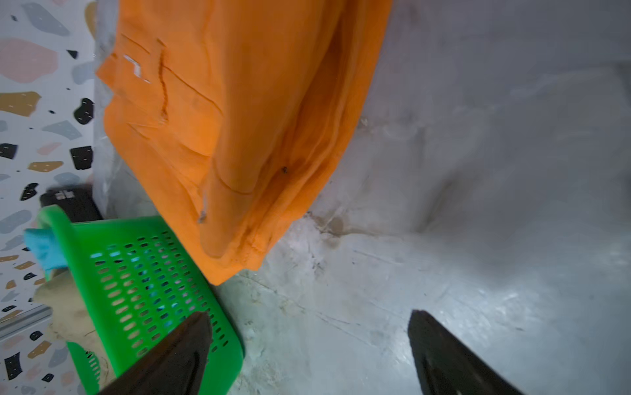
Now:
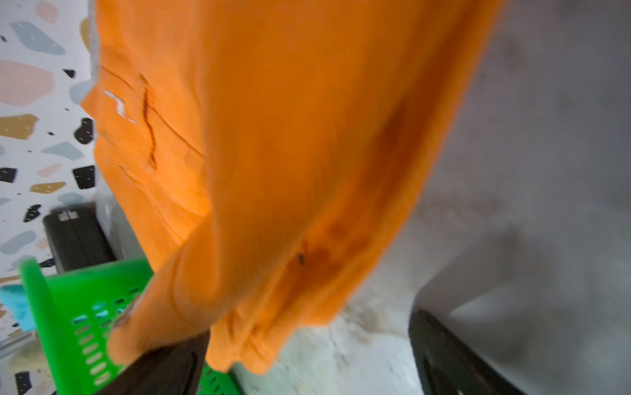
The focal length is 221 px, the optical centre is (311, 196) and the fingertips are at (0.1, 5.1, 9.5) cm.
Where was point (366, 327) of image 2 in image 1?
[335, 232]
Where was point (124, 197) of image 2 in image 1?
[132, 157]
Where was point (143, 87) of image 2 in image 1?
[160, 49]
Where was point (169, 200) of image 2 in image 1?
[178, 147]
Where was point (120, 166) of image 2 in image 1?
[131, 126]
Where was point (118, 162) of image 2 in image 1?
[130, 122]
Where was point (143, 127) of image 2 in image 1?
[157, 85]
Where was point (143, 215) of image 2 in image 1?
[151, 169]
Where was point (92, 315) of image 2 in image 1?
[109, 257]
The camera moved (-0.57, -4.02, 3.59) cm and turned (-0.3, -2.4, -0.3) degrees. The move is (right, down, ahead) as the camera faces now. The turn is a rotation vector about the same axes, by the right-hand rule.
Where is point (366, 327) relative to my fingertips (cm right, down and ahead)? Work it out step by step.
Same point in image 1: (335, 232)
Lens distortion: small
Without the rotation = (335, 232) rotated by (0.3, 2.4, 0.3) degrees = (344, 231)
Shift in y = 231 - 327 = -96 px
Pixels from centre = 231 - 196 = 35 px
Depth = (focal length * move down - pixels from centre * move ahead) / shift = (221 * (-4.02) - 35 * 3.59) / (-96) = (-888.42 - 125.65) / (-96) = -1014.07 / (-96) = 10.6 cm
Right of the camera: about 2.6 cm
Down from the camera: about 5.9 cm
From the fingertips = (right, down, depth) - fingertips = (2.6, 5.9, 10.6) - (0.1, 5.1, 9.5) = (2.5, 0.8, 1.1) cm
Between the fingers? maybe
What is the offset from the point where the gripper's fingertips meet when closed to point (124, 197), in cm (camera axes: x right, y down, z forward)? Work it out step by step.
Same point in image 1: (132, 157)
Lens distortion: small, but non-square pixels can throw off triangulation
Depth: about 19.4 cm
Right of the camera = (x - centre x) * depth / focal length = (124 - 311) * 19.4 / 221 = -16.4 cm
Down from the camera = (y - centre y) * depth / focal length = (197 - 196) * 19.4 / 221 = 0.1 cm
From the fingertips = (right, down, depth) - fingertips = (-16.4, 0.1, 19.4) - (0.1, 5.1, 9.5) = (-16.5, -5.0, 9.9) cm
Between the fingers? no
